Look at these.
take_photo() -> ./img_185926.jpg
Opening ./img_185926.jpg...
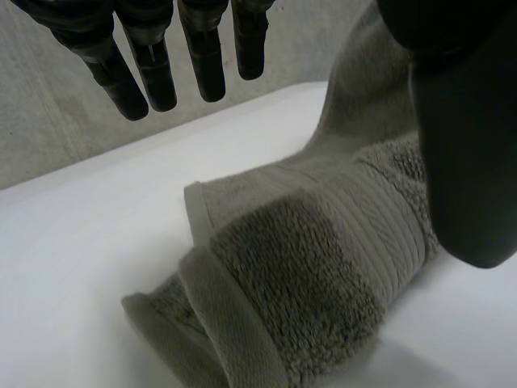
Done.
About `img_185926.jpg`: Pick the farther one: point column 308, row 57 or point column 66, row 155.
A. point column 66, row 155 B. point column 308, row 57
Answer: B. point column 308, row 57
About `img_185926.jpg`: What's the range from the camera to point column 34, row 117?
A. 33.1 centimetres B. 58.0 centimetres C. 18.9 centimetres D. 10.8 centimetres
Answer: B. 58.0 centimetres
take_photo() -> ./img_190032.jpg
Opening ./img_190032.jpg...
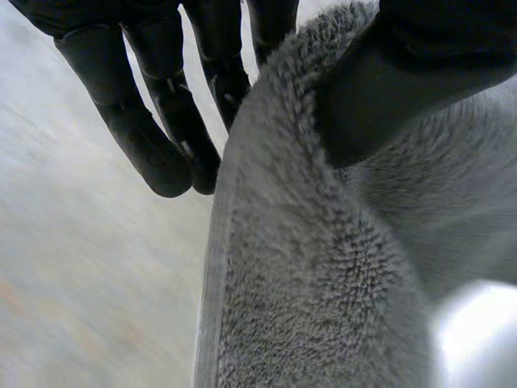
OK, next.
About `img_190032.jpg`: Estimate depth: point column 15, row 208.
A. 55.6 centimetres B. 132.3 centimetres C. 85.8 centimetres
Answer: A. 55.6 centimetres
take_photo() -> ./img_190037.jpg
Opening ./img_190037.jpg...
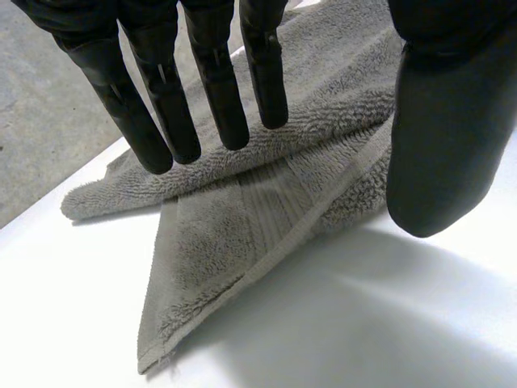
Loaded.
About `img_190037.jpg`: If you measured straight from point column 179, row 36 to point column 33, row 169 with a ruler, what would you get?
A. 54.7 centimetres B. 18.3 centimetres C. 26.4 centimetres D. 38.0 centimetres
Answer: D. 38.0 centimetres
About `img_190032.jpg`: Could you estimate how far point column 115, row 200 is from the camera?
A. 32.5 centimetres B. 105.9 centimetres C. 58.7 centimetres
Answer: C. 58.7 centimetres
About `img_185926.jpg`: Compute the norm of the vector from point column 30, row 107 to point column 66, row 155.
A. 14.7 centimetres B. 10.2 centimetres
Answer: B. 10.2 centimetres
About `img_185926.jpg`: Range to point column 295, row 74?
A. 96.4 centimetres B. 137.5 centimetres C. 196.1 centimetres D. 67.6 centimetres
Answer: A. 96.4 centimetres
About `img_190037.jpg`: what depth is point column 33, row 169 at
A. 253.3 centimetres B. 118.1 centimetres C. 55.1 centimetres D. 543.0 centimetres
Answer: C. 55.1 centimetres
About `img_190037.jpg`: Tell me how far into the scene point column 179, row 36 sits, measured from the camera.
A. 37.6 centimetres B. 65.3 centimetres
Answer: B. 65.3 centimetres
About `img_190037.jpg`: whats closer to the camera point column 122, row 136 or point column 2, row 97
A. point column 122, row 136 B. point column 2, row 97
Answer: B. point column 2, row 97
